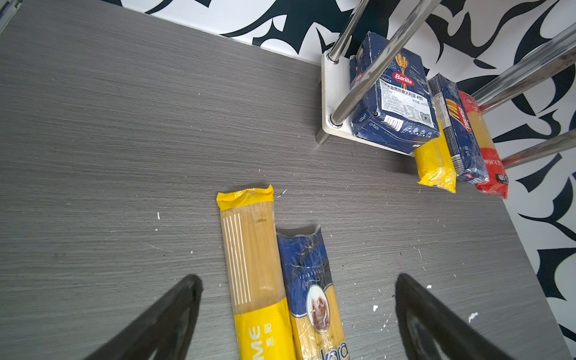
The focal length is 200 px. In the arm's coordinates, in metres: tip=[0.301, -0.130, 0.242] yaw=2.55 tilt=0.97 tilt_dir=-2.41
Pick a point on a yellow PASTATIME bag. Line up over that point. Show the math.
Yellow PASTATIME bag: at (247, 206)
Going straight down, the gripper lands at: (242, 282)
Error right in the image ≈ -0.003 m
Error up in the image ≈ 0.096 m
Image right, in the arm's axes = (cos(yaw), sin(yaw)) = (cos(2.55), sin(2.55)) = (-0.830, 0.558)
Image up, in the arm's axes = (-sin(yaw), cos(yaw)) = (-0.558, -0.830)
Move = error right × image right + error up × image up = -0.003 × (-0.830, 0.558) + 0.096 × (-0.558, -0.830) = (-0.051, -0.081) m
New position = tip + move = (0.301, -0.130) + (-0.051, -0.081) = (0.250, -0.211) m
Length of the move = √((-0.051)² + (-0.081)²) = 0.096 m
Lined up already (within 0.02 m)? 0.096 ≥ 0.02, so no
